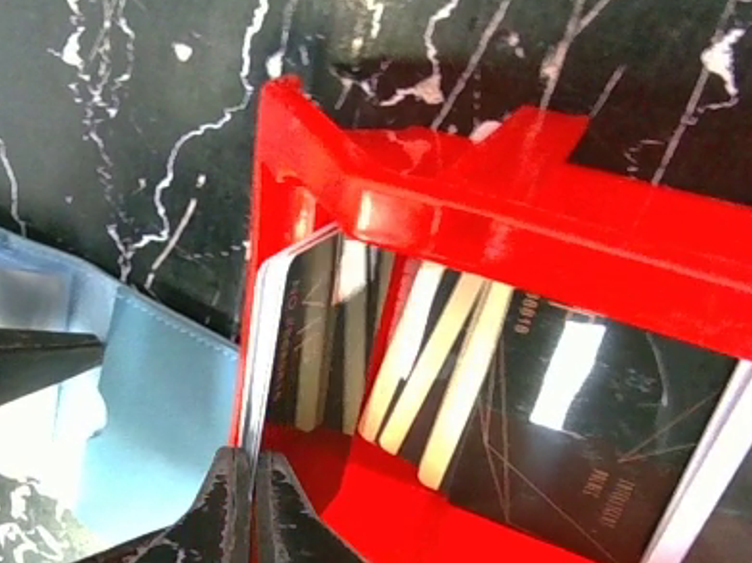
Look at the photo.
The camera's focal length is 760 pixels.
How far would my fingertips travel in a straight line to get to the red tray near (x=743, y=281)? 9.0 centimeters
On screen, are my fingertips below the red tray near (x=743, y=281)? yes
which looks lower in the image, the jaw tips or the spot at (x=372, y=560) the spot at (x=372, y=560)
